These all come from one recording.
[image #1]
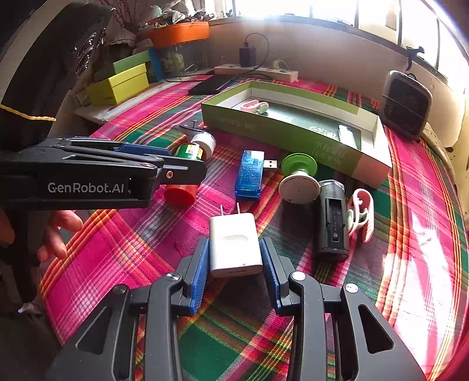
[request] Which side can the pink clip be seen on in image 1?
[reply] Right.
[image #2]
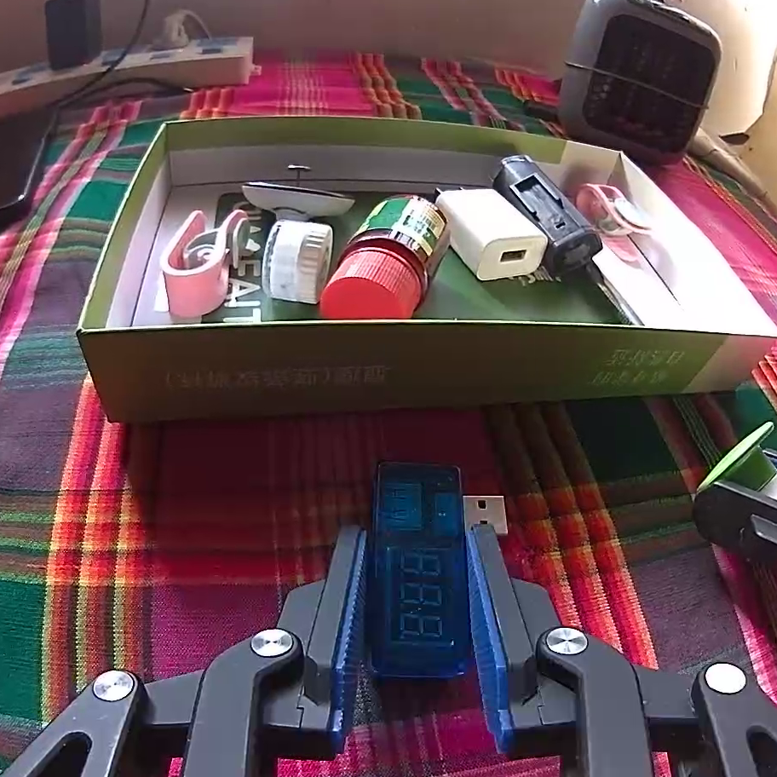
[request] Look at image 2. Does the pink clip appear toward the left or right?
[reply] Left.
